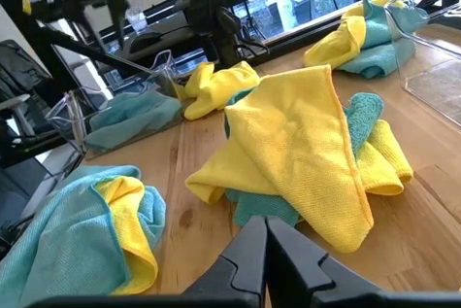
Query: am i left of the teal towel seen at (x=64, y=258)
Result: no
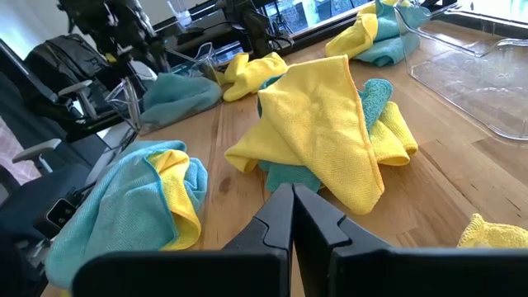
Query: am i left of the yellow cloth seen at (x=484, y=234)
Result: yes
